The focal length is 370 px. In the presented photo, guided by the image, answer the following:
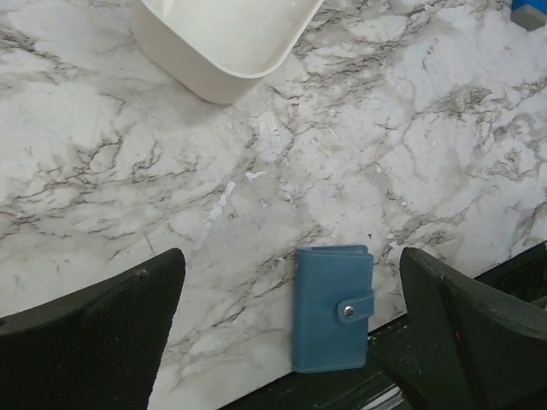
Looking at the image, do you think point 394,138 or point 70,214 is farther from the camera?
point 394,138

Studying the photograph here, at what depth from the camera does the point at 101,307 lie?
0.303ft

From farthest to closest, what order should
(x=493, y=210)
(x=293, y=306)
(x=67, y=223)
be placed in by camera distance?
(x=493, y=210) → (x=293, y=306) → (x=67, y=223)

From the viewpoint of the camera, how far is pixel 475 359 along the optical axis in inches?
3.16

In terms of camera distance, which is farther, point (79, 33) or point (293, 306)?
point (293, 306)

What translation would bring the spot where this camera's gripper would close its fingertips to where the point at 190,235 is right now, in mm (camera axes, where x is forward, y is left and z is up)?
(146, 72, -3)

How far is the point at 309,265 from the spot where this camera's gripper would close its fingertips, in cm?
17.0

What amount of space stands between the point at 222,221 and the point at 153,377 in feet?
0.615

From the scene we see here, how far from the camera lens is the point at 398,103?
14.68 inches

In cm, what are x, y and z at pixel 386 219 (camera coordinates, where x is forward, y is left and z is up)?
(36.4, -11.5, -1.5)

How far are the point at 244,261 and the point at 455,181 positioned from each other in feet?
0.838

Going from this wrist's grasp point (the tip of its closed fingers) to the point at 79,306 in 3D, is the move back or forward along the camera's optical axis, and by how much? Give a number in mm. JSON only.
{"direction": "back", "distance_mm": 58}

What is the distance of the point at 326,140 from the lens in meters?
0.340

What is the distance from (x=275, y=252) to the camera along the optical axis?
1.051ft

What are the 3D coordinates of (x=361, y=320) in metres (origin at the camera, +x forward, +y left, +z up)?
(0.326, -0.080, -0.105)

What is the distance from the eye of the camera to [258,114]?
31.7 cm

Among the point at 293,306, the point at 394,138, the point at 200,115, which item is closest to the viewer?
the point at 200,115

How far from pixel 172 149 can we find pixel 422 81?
0.887ft

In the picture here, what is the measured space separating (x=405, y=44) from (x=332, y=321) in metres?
0.290

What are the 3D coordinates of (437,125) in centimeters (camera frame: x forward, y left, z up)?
(39.1, -18.0, 8.8)

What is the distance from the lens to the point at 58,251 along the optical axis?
0.264 meters

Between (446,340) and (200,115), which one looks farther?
(200,115)

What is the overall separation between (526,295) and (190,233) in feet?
1.375

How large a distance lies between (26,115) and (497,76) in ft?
1.576

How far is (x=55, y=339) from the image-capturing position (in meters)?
0.076

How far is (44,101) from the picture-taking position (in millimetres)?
264

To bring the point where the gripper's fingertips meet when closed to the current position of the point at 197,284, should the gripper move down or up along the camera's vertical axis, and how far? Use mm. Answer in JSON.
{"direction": "down", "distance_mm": 42}
